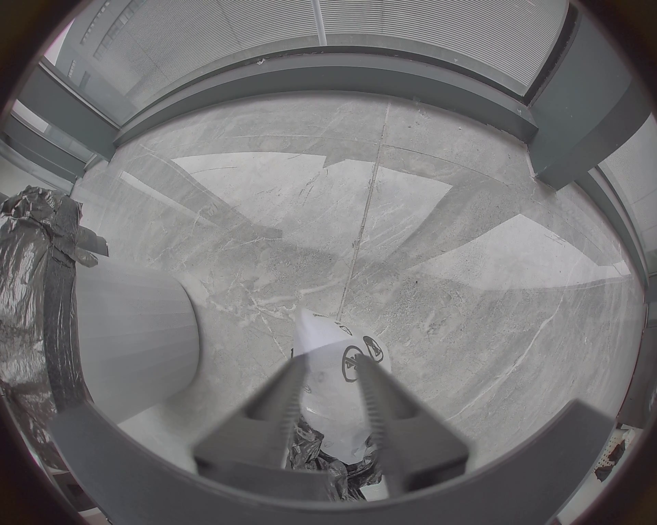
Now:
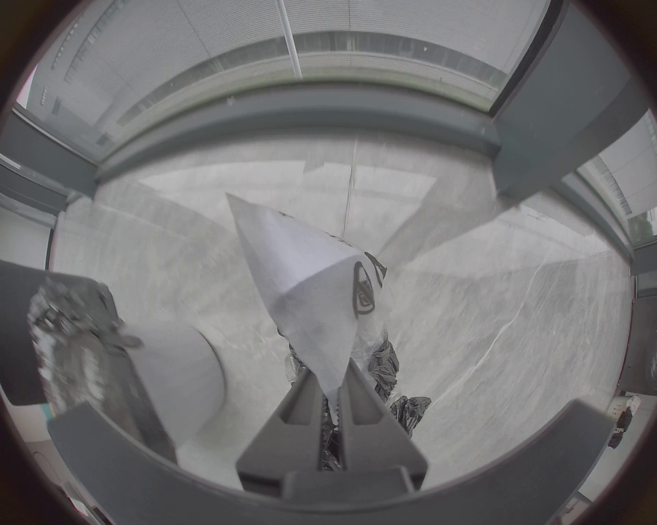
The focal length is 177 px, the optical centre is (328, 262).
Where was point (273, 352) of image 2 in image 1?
[265, 319]
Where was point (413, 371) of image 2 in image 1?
[440, 365]
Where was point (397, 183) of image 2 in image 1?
[432, 145]
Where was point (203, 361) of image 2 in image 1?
[177, 317]
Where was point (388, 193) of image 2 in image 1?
[423, 152]
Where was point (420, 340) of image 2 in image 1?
[453, 325]
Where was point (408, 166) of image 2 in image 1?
[444, 132]
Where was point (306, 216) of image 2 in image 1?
[329, 163]
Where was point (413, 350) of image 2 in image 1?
[444, 337]
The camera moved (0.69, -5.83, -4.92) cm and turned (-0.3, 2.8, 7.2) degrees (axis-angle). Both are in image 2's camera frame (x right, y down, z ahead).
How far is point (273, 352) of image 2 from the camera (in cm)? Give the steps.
Match in image 1: (265, 319)
Lens distortion: too large to triangulate
Estimated depth ≈ 23.6 cm
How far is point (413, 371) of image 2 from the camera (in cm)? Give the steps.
Match in image 1: (440, 365)
Lens distortion: too large to triangulate
Estimated depth ≈ 21.4 cm
